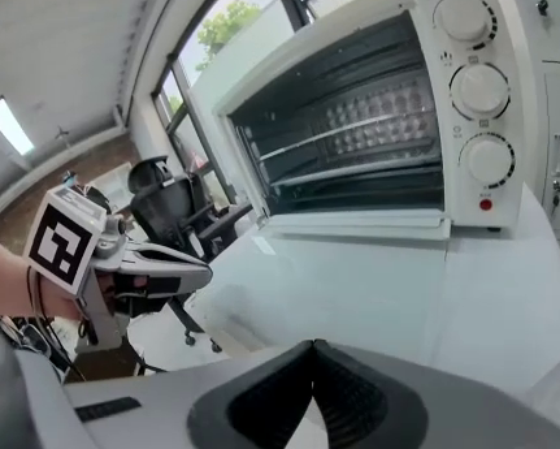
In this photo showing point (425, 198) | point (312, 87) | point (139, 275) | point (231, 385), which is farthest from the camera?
point (312, 87)

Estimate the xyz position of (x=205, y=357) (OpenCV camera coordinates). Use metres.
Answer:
(-0.498, 0.815, 1.076)

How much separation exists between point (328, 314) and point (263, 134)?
355 mm

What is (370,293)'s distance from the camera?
7.27 inches

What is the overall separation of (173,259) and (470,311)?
1.045ft

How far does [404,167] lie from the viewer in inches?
9.04

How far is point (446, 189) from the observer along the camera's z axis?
0.162m

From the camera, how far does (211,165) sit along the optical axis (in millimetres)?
2586

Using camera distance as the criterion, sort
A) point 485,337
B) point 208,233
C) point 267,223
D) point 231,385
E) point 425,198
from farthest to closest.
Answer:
point 208,233, point 267,223, point 425,198, point 485,337, point 231,385

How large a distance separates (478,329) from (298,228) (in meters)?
0.298

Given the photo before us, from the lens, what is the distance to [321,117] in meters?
0.469

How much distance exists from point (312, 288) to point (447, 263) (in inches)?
6.40

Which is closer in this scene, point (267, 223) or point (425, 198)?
point (425, 198)

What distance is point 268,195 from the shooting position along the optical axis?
0.406m

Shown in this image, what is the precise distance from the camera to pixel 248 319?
9.41 inches

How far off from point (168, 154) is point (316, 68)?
3349 mm

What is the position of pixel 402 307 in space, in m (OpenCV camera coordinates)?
(0.112, 0.077, 0.150)

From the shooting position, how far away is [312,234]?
35.8 cm

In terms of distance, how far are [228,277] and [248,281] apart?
0.206ft

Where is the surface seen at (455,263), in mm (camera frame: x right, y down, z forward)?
(184, 38, 155)

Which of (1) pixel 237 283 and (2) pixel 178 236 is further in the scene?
(2) pixel 178 236

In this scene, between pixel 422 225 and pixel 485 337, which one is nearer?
pixel 485 337

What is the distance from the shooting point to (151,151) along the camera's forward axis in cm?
295.2
